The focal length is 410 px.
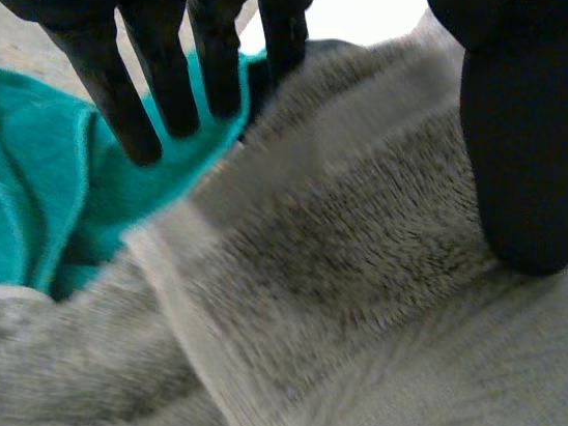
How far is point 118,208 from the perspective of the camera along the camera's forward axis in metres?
0.241

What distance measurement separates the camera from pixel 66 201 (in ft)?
0.734

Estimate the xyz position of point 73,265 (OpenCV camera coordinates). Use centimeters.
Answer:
(-10.9, 2.7, 21.0)

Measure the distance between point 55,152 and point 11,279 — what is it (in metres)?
0.076

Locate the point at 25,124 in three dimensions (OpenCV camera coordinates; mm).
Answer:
(-154, -53, 245)

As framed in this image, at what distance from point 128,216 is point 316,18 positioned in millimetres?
269

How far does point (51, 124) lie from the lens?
0.239 meters

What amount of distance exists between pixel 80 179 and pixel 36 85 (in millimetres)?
95

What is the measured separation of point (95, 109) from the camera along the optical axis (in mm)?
240

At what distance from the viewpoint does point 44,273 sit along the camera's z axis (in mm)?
201

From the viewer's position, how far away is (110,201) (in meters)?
0.242

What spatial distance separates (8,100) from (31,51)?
285 millimetres

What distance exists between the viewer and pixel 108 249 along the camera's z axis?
0.219m

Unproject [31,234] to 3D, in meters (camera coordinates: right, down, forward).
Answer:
(-0.131, 0.011, 0.211)

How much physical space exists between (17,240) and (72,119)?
0.243 feet

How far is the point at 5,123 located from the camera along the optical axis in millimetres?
250

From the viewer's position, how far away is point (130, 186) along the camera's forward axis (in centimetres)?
25.6
